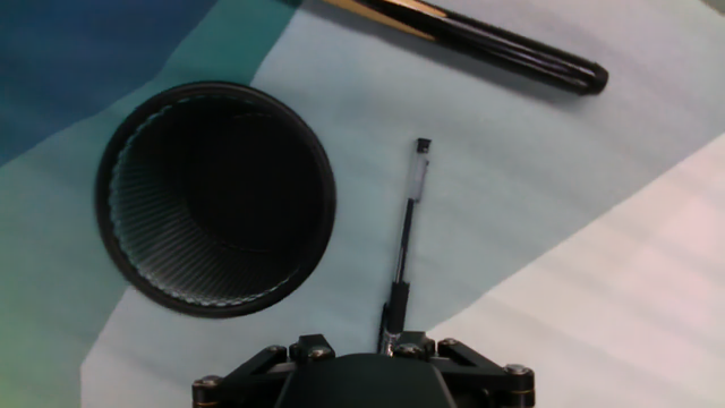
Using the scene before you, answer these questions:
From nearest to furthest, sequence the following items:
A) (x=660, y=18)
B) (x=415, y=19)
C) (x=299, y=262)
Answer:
(x=299, y=262) < (x=415, y=19) < (x=660, y=18)

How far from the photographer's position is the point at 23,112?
279 mm

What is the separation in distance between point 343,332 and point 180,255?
11.2 centimetres

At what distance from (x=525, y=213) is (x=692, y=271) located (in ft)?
0.370

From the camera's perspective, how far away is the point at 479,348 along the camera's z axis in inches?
12.30

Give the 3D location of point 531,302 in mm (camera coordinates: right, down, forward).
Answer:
(100, 55, 311)

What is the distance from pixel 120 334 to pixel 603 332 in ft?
0.947

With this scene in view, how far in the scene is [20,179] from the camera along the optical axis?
28.3cm

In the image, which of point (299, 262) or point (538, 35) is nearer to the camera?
point (299, 262)

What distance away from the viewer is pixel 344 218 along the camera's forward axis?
0.297 metres

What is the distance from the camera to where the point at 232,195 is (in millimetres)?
288

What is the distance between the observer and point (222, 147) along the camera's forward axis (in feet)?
0.934

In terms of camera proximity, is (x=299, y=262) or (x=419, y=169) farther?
(x=419, y=169)

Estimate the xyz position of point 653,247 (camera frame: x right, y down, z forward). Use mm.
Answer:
(173, 22, 311)

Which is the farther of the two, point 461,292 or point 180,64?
point 461,292

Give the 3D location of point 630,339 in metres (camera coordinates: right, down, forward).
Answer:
(0.163, 0.079, 0.318)

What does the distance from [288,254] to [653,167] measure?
0.722ft

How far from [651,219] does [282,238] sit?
0.723 feet

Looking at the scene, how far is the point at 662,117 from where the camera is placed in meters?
0.301

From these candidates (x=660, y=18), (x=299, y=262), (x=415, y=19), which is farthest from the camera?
(x=660, y=18)

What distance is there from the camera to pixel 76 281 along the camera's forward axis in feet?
0.959

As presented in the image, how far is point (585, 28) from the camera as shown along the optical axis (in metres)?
0.291

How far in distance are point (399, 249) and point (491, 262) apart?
5.6 cm
